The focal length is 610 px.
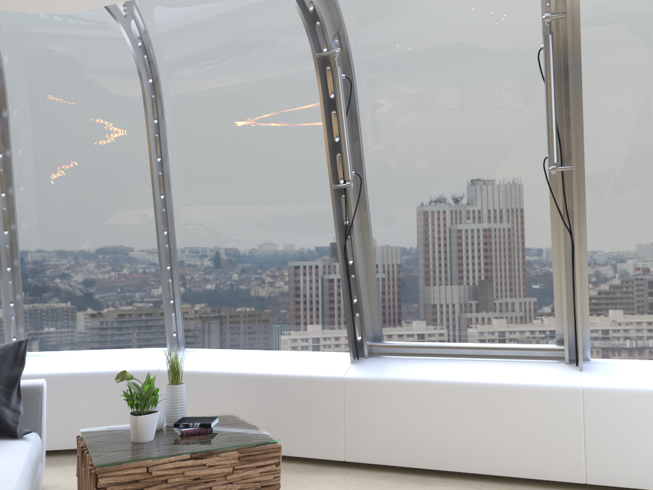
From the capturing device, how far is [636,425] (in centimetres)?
355

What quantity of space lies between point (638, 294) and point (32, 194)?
4.51m

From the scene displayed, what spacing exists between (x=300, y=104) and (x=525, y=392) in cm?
250

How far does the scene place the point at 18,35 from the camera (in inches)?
174

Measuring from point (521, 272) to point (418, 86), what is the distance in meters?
1.45

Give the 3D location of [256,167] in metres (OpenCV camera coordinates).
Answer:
(-0.54, -0.60, 4.69)

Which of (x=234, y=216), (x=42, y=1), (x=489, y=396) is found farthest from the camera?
(x=234, y=216)

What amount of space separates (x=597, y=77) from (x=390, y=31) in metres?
1.33

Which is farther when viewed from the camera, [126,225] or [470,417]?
[126,225]

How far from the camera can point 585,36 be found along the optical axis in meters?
3.70

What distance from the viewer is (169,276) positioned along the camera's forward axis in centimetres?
508

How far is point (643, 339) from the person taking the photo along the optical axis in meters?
3.98

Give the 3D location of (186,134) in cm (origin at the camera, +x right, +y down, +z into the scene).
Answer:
(-111, -88, 485)

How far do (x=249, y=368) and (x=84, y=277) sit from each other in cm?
165

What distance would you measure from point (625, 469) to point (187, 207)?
142 inches

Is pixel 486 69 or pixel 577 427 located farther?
pixel 486 69

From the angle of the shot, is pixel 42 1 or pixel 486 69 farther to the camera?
pixel 486 69

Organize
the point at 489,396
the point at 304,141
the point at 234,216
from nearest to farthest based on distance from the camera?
the point at 489,396, the point at 304,141, the point at 234,216

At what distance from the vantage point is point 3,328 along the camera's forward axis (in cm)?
505

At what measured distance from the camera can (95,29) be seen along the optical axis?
175 inches

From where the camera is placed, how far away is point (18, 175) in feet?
15.8

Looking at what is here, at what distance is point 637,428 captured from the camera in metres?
3.54

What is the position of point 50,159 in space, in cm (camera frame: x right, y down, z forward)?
(-217, -67, 483)
